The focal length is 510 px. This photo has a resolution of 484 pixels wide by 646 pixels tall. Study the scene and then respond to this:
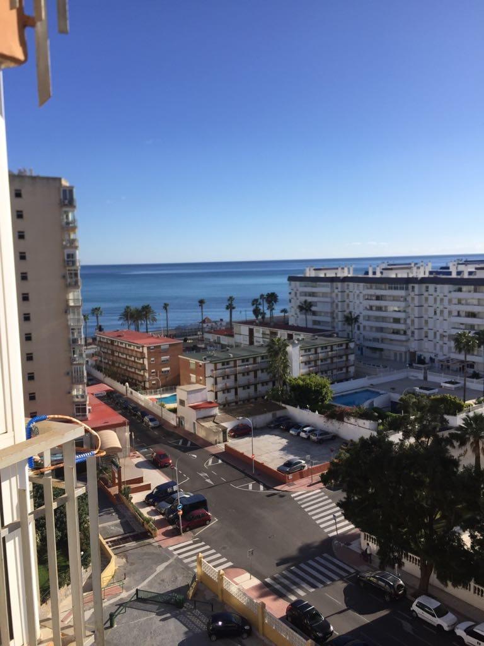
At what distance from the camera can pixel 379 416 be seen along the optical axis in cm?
5200

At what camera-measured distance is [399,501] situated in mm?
24797

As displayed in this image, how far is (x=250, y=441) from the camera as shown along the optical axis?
1955 inches

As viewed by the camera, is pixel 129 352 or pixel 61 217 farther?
pixel 129 352

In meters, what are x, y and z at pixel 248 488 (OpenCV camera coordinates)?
(0.51, 12.63, 39.31)

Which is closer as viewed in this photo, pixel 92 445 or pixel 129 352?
pixel 92 445

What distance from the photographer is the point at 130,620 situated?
24156mm

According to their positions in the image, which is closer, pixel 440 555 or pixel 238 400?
pixel 440 555

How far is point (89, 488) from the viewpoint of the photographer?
7926 millimetres

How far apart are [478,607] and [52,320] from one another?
3673 cm

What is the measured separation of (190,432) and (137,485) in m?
13.7

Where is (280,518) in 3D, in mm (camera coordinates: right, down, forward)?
(2548, 13036, 34406)

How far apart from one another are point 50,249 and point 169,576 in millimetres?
28509

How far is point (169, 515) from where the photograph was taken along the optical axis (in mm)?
34406

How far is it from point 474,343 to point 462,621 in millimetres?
43117

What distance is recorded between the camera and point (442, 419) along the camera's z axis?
2659cm

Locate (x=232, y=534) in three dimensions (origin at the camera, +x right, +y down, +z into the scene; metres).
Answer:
(-0.58, 13.31, 32.50)

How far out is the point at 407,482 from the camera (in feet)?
79.0

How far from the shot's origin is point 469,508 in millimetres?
23172

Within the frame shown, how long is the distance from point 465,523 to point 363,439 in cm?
597

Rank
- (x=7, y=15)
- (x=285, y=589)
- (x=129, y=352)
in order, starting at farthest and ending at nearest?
(x=129, y=352)
(x=285, y=589)
(x=7, y=15)

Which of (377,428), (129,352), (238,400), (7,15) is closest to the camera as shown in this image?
(7,15)

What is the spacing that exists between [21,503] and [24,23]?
6.03 meters
